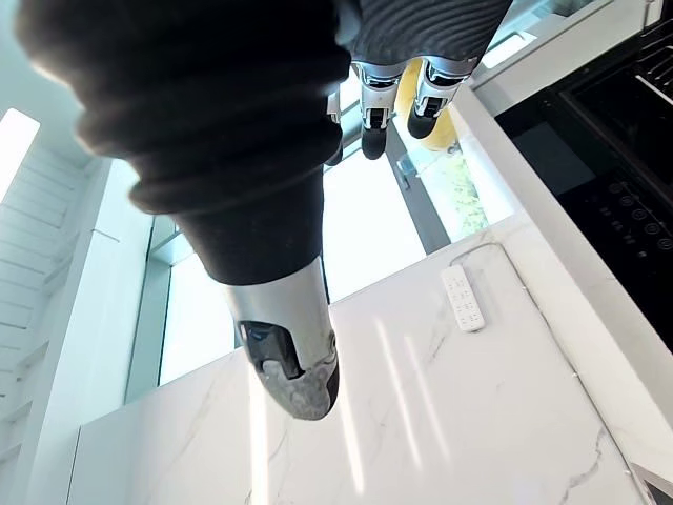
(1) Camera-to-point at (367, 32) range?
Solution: The point at (367, 32) sits about 0.106 m away.
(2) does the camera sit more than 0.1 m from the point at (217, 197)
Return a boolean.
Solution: false
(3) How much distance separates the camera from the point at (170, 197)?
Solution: 0.056 m or so.
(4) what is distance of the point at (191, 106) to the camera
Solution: Its depth is about 0.048 m.
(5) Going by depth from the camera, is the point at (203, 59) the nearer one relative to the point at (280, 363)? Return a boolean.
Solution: true
